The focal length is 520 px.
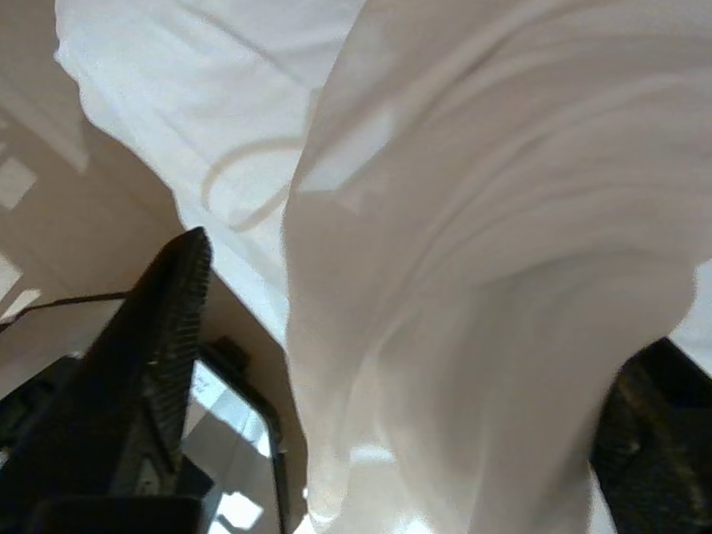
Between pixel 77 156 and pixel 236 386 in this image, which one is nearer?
pixel 236 386

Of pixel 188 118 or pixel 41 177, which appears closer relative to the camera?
pixel 188 118

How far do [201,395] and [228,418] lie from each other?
47mm

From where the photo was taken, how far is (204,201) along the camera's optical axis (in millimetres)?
337

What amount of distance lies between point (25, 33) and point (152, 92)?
89.3 centimetres

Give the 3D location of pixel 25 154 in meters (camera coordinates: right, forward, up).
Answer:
(-0.639, 0.964, 0.217)

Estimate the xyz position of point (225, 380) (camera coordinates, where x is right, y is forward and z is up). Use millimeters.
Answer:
(-160, 620, -139)

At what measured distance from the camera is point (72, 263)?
36.91 inches

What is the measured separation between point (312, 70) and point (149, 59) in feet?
0.365

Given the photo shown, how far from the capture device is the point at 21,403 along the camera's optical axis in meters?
0.669

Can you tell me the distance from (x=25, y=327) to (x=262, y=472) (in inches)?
14.69

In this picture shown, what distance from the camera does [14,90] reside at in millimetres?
973

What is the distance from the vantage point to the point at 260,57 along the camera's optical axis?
298 millimetres

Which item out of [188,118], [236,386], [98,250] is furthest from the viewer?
[98,250]

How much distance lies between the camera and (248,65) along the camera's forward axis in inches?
11.81

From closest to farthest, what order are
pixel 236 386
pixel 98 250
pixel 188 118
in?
pixel 188 118 → pixel 236 386 → pixel 98 250

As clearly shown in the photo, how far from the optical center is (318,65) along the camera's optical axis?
0.289 meters

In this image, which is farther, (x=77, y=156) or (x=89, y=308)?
(x=77, y=156)

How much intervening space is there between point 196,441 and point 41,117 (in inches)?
28.72

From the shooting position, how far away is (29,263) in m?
0.951

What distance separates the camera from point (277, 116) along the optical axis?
11.66 inches

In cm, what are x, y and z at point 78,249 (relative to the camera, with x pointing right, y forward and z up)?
(-52.0, 93.8, 3.4)

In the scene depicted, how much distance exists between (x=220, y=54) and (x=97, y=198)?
0.748 meters
